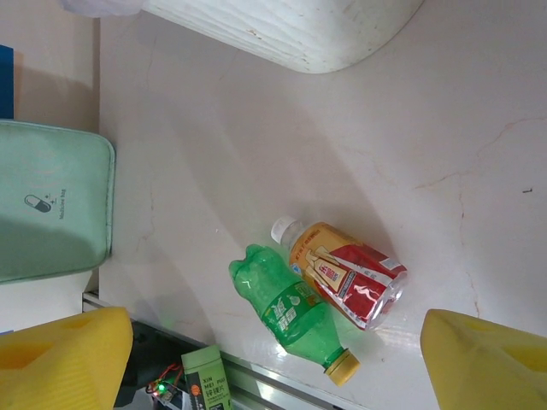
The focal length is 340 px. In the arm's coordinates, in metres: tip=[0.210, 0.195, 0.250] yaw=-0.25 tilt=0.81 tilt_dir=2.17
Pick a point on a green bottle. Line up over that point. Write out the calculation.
Green bottle: at (295, 312)
Where the gripper would land: (451, 252)
Offset right in the image ≈ -0.124 m
Offset up in the image ≈ -0.061 m
Image right, in the arm's axes = (cos(yaw), sin(yaw)) = (cos(-0.25), sin(-0.25)) = (0.969, -0.247)
Image up, in the arm's axes = (-sin(yaw), cos(yaw)) = (0.247, 0.969)
Move = offset right · image right + offset up · image up = -0.124 · (0.969, -0.247) + (-0.061) · (0.247, 0.969) = (-0.135, -0.028) m
Goal = tip + move = (0.210, 0.195) + (-0.135, -0.028) = (0.075, 0.167) m
Length of the move = √((-0.135)² + (-0.028)²) = 0.138 m
Lined up to begin with (within 0.02 m)? 0.138 ≥ 0.02, so no
